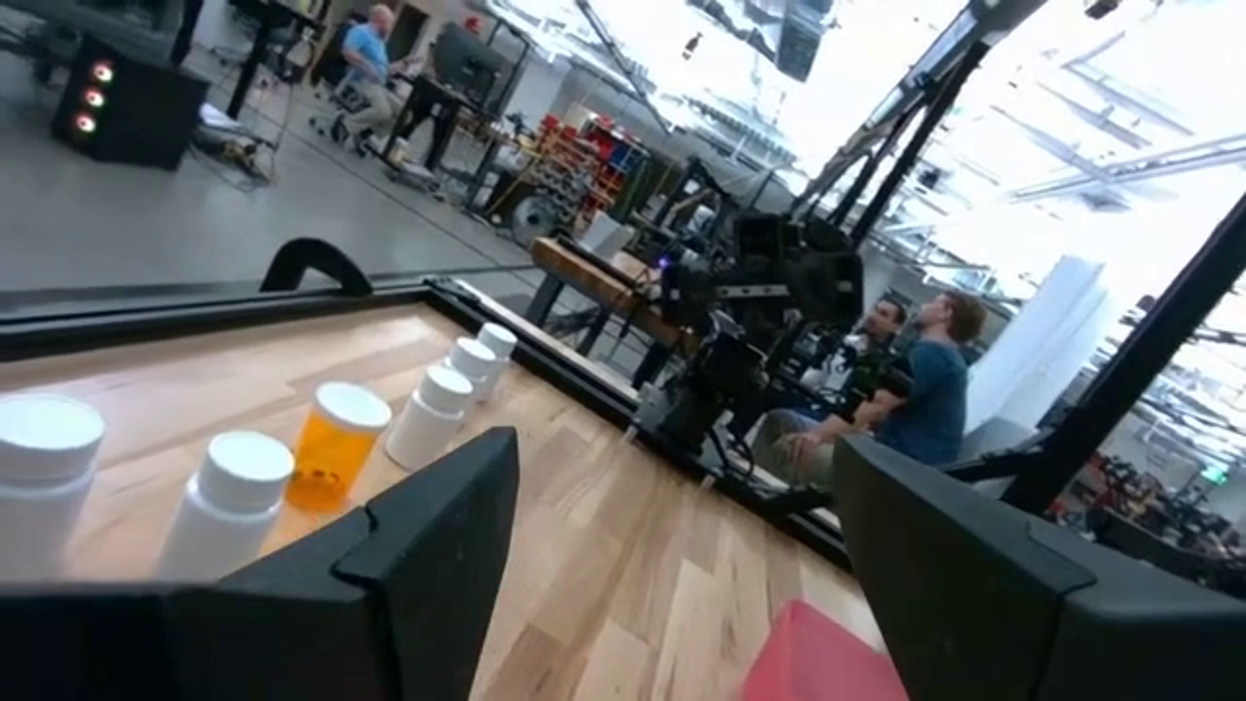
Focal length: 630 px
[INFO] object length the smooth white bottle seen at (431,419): 79 mm
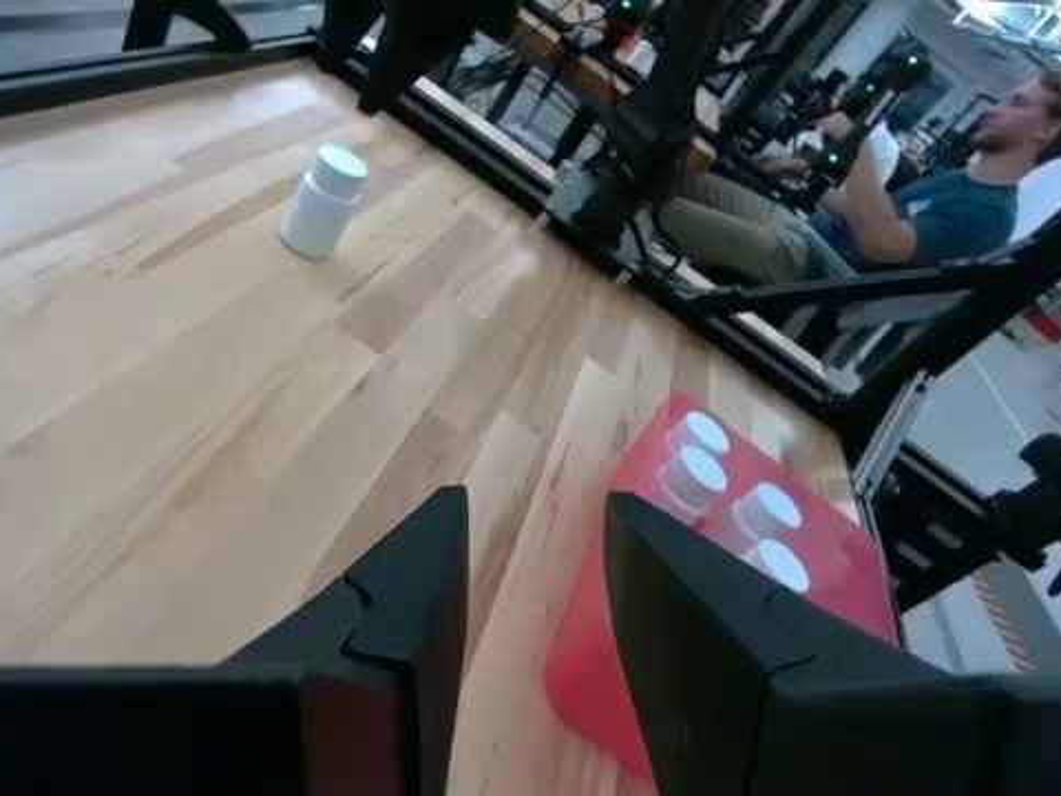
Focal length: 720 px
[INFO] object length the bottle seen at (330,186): 77 mm
